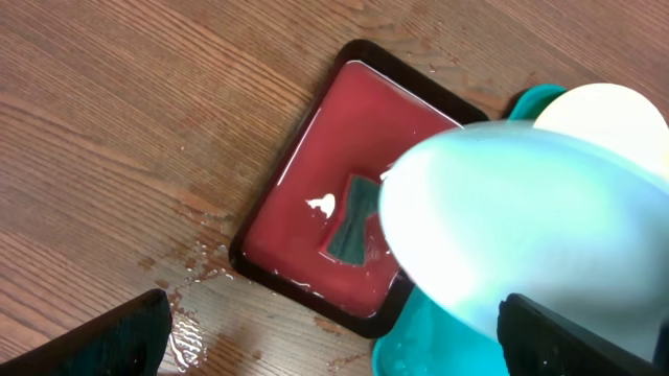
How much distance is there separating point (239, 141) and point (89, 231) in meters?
0.181

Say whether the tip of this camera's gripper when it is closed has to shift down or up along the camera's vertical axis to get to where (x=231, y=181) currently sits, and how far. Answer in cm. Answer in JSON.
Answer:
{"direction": "up", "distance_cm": 4.3}

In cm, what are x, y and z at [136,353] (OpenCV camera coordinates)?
(-4.8, 3.9, 8.0)

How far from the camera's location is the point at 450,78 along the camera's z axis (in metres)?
0.401

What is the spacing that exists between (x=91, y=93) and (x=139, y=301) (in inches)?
14.35

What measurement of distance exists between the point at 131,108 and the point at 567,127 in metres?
0.500

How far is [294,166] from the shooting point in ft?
1.227

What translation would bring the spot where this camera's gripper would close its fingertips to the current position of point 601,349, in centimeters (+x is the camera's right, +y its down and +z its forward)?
(5.1, -0.3, -3.2)

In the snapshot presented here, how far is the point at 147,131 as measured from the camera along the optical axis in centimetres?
35.9

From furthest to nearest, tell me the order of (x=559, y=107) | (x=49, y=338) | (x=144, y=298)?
1. (x=559, y=107)
2. (x=49, y=338)
3. (x=144, y=298)

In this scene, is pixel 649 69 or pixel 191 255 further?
pixel 649 69

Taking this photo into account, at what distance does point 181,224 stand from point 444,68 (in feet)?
1.140

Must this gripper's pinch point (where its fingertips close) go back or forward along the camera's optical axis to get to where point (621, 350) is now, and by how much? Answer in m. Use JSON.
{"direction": "back", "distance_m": 0.031}

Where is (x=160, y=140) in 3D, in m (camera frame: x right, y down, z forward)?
(-0.188, -0.052, 0.361)

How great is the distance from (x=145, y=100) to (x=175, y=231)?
5.62 inches

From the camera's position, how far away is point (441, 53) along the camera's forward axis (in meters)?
0.400

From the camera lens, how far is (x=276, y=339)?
1.231ft

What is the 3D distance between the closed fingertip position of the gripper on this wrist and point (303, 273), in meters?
0.288

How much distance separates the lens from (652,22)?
16.99 inches

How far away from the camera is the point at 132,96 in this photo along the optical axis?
35.7 cm

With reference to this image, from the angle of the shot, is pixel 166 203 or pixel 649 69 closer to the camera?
pixel 166 203

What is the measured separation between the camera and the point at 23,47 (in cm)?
34.5

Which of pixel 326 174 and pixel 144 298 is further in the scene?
pixel 326 174

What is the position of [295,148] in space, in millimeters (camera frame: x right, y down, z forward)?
(-46, -45, 374)

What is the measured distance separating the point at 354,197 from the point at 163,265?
0.218 metres

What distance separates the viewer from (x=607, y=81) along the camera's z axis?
42.5cm

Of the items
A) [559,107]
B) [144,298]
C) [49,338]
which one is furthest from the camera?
[559,107]
